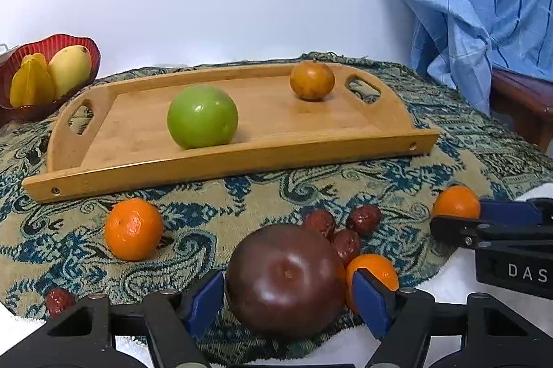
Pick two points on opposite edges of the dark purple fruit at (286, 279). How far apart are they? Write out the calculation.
Real size: about 6.0 cm
Opposite edges: (286, 223), (286, 340)
Size in pixels = 340 - 223 = 117 px
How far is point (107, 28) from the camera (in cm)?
59.9
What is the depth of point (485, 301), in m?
0.09
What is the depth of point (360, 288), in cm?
13.1
